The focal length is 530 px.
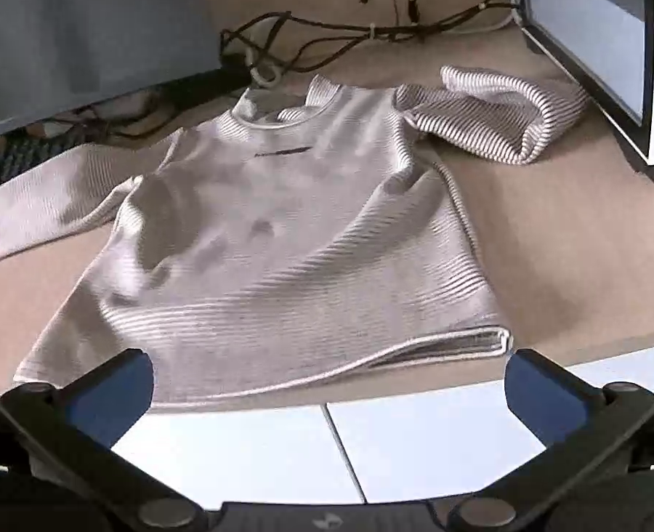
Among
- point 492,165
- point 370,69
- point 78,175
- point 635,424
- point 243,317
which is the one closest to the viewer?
point 635,424

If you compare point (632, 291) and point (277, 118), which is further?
point (277, 118)

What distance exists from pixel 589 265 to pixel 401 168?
0.17 m

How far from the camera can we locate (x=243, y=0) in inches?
26.51

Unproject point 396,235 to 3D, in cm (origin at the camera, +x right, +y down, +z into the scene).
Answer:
(4.9, -2.1, 38.4)

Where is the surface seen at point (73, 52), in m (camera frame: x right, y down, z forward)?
(-0.282, -0.230, 0.527)

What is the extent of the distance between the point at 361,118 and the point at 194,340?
292 mm

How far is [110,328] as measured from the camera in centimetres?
38.1

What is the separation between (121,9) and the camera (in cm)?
49.9

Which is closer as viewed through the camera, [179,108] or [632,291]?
[632,291]

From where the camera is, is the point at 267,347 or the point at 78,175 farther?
the point at 78,175

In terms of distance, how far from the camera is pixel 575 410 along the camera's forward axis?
3.73 inches

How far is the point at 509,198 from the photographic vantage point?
15.99 inches

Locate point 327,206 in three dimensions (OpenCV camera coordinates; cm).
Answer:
(0.0, -4.8, 44.0)

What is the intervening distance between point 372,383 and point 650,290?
0.18 metres

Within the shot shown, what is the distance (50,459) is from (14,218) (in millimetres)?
554

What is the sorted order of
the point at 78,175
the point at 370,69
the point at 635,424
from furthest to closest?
the point at 370,69 → the point at 78,175 → the point at 635,424

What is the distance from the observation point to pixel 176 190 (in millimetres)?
501

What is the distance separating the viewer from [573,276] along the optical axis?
332 mm

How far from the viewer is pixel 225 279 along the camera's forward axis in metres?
0.40

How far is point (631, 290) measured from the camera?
0.31 m

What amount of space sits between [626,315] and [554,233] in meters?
0.09

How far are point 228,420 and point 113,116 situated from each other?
0.53 meters
